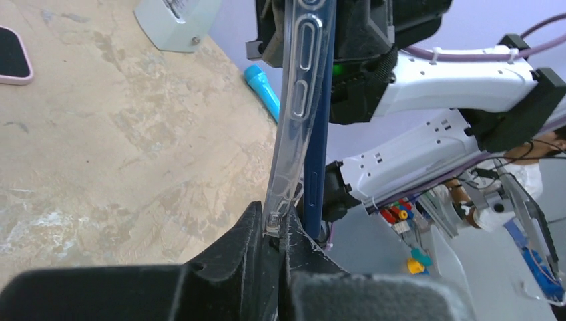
1. Measured only along the gripper's pointing direction, how far away from the fingertips is the phone case at x=20, y=83?
A) 11.3 centimetres
B) 20.2 centimetres
C) 6.4 centimetres
D) 3.6 centimetres
B
2. does the gripper need to shift right to line up with the phone case at x=20, y=83
A) Yes
B) No
B
